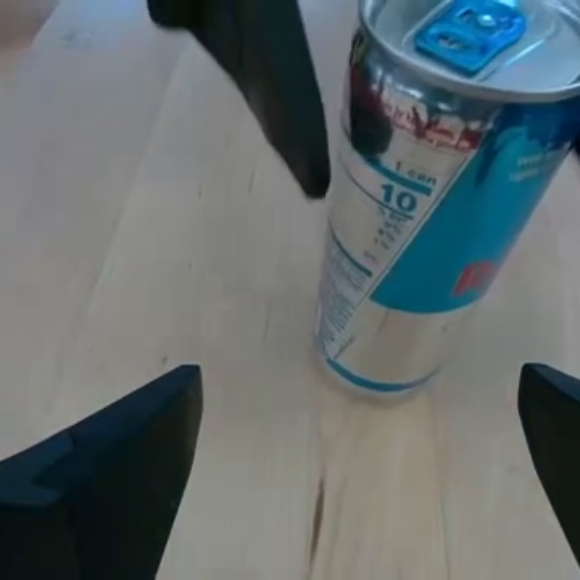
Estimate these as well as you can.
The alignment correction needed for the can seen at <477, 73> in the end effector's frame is 22 millimeters to the right and 61 millimeters up.
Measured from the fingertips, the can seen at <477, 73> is 65 millimeters away.
